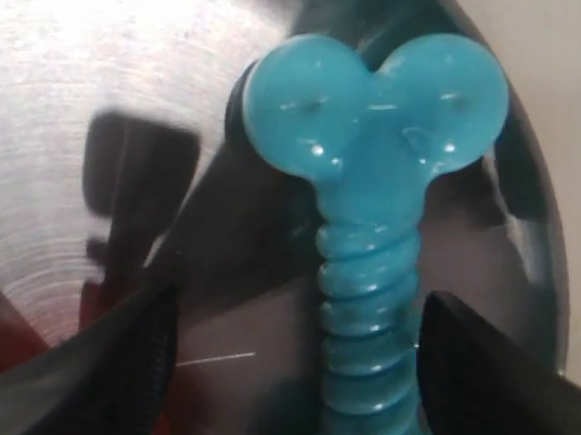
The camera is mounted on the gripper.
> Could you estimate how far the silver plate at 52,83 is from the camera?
approximately 4.8in
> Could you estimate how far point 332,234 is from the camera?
approximately 5.0in
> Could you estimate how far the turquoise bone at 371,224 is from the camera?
approximately 4.8in
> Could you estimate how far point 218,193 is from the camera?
approximately 5.4in
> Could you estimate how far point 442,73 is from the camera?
approximately 4.6in
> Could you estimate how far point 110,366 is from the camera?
approximately 3.2in
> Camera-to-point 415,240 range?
approximately 5.1in
